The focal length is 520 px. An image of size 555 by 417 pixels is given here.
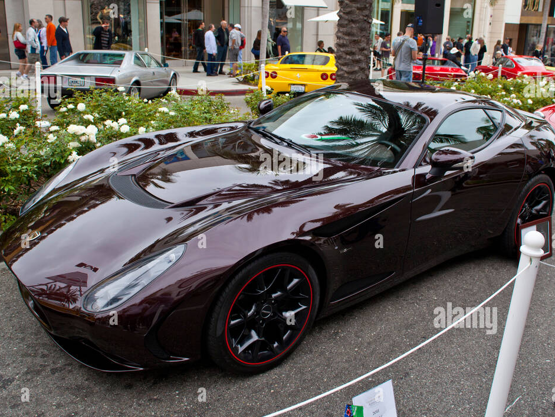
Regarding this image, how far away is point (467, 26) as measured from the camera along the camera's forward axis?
119 feet

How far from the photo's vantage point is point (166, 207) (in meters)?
2.96

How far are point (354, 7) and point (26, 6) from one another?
49.7 ft

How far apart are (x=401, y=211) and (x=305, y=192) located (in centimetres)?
68

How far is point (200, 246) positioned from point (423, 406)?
1.39 m

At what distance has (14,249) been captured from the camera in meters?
2.97

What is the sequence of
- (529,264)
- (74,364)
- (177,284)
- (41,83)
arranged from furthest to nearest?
(41,83)
(74,364)
(177,284)
(529,264)

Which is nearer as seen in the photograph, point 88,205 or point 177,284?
point 177,284

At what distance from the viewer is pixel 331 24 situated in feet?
87.0

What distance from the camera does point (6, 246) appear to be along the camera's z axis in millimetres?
3051

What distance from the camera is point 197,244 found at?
8.50ft

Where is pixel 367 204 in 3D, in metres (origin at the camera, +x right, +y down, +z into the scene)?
(0.54, -0.02, 3.11)

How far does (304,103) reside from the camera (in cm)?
424

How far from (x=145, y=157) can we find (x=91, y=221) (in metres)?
1.03

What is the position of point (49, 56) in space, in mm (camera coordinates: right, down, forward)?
(-7301, -4868, 16717)

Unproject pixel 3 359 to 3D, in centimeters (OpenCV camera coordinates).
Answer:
(-152, 83, 295)

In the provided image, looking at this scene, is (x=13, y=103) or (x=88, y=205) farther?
(x=13, y=103)

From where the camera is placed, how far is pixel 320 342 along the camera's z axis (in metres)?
3.16

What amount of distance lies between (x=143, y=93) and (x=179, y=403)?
10746 millimetres

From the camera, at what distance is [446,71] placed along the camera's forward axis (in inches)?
640

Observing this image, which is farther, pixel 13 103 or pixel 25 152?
pixel 13 103

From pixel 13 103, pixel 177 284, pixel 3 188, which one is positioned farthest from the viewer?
pixel 13 103

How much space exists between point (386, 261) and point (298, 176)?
2.53ft
